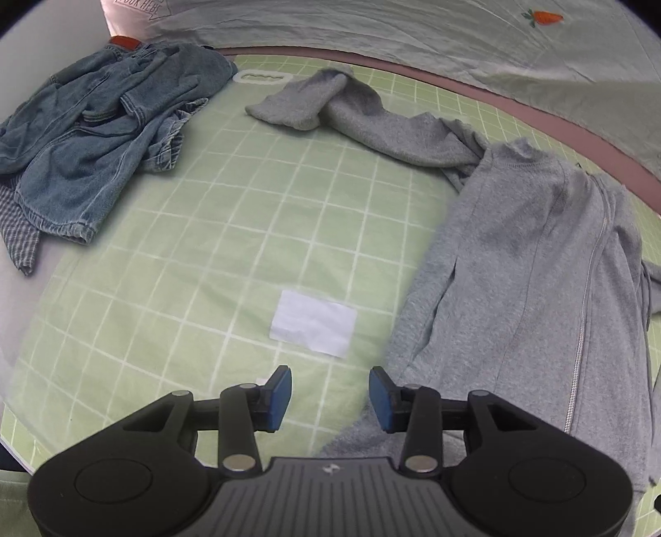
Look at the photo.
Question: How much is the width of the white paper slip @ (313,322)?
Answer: It's about 4.0 centimeters across.

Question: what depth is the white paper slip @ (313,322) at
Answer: Somewhere near 22.5 centimeters.

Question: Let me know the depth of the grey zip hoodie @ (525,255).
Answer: Depth: 24.7 centimeters.

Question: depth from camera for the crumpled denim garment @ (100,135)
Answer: Depth: 28.4 centimeters.

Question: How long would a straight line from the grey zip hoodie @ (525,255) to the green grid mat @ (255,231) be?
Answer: 24.9 centimeters or so.

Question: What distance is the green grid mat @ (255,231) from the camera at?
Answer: Looks like 25.6 centimeters.

